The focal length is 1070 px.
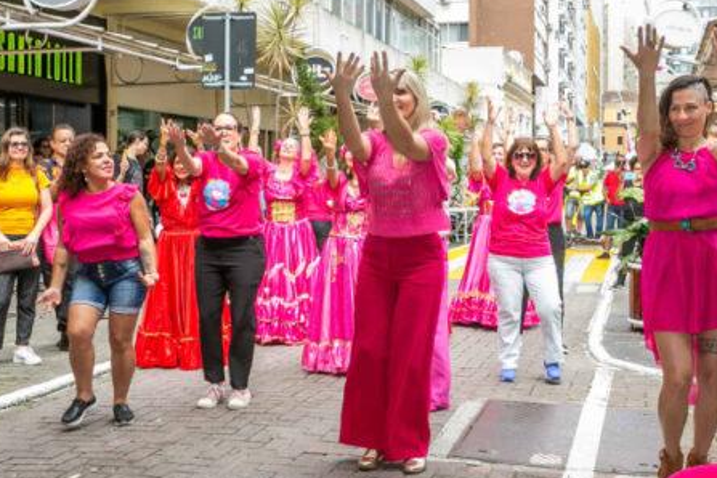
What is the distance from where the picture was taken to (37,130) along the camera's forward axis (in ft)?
59.9

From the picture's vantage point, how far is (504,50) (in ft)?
202

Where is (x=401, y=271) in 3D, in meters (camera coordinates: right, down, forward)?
(0.23, 0.17, 5.74)

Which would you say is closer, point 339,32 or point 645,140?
point 645,140

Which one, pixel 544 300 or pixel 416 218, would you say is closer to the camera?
pixel 416 218

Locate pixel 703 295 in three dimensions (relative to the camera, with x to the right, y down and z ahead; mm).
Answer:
(1602, 263, 4995)

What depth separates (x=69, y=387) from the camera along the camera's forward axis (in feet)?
26.9

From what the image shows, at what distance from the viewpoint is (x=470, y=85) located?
43.6 m

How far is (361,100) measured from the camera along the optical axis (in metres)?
23.5

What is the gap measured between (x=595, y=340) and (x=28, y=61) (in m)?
10.9

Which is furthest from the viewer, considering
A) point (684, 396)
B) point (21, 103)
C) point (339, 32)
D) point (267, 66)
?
point (339, 32)

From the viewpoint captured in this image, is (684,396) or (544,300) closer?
(684,396)

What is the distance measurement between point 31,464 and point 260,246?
2.31 metres

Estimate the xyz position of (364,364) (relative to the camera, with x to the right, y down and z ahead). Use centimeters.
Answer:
(3, 66, 570)

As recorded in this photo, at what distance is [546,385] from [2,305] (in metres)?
4.61

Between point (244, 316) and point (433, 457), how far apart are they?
196 centimetres

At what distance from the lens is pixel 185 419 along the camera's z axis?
707 centimetres

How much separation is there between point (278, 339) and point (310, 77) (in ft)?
37.6

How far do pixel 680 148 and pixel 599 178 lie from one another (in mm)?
22626

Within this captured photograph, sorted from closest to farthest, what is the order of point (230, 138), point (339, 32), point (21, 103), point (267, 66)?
point (230, 138)
point (21, 103)
point (267, 66)
point (339, 32)

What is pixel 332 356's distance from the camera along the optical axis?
8.87 meters

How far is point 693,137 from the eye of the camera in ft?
16.8

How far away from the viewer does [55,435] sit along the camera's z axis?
659cm
